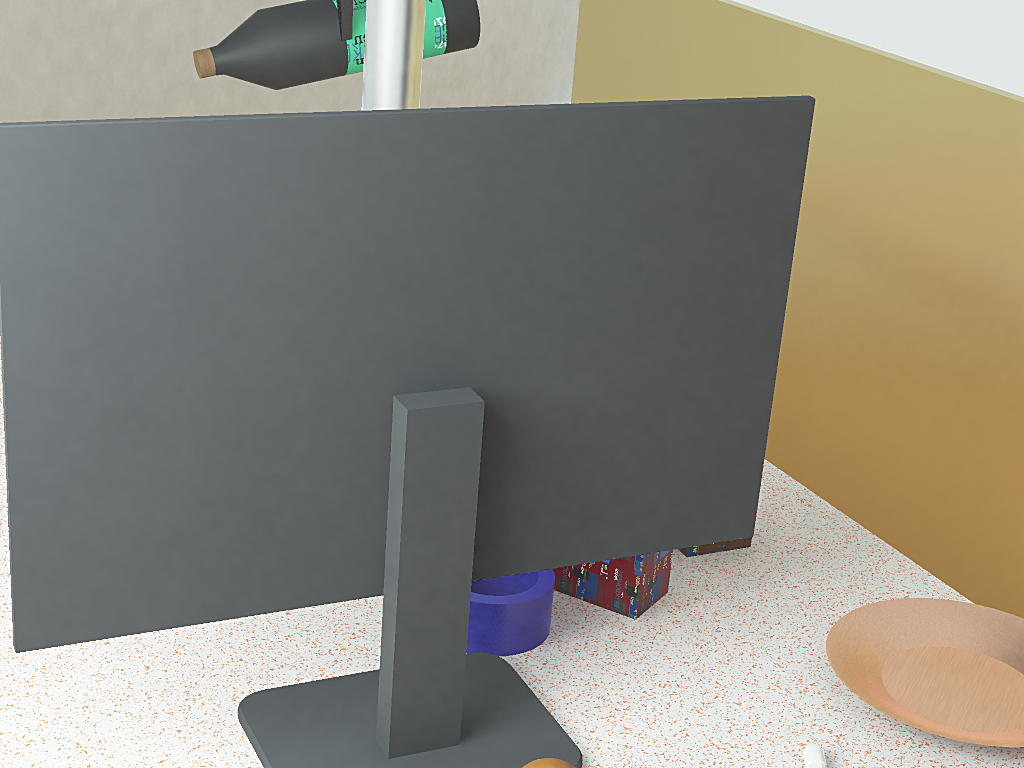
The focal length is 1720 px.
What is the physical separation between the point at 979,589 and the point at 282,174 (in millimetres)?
1223

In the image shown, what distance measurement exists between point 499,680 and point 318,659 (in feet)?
0.478

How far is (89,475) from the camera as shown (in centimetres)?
107.2

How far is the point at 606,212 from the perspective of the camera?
1.158m

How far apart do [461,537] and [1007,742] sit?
17.69 inches

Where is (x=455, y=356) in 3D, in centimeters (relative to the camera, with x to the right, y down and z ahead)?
(-3.8, -1.8, 115.1)

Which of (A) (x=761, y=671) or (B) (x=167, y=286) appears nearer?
(B) (x=167, y=286)

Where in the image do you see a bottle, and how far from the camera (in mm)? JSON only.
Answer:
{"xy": [318, 44], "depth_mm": 1849}

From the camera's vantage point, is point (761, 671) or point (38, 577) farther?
point (761, 671)

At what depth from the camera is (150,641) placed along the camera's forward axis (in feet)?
4.469

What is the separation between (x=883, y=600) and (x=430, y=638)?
497mm

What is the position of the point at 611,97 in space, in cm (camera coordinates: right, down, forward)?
(14.9, -43.0, 258.5)

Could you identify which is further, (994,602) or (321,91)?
(321,91)

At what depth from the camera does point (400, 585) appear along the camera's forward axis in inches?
46.05

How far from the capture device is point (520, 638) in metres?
1.380

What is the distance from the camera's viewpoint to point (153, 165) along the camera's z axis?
101.4cm

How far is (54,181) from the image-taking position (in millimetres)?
993

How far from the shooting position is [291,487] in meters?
1.136
